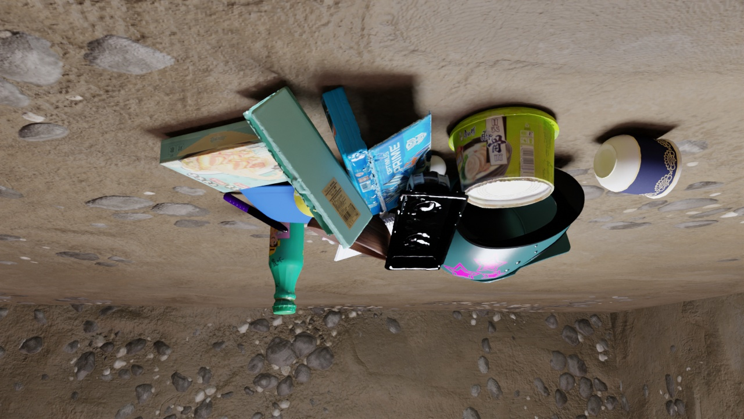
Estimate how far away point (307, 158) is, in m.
0.577
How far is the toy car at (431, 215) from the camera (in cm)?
77.4
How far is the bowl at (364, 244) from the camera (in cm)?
87.3
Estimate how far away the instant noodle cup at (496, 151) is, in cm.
71.9
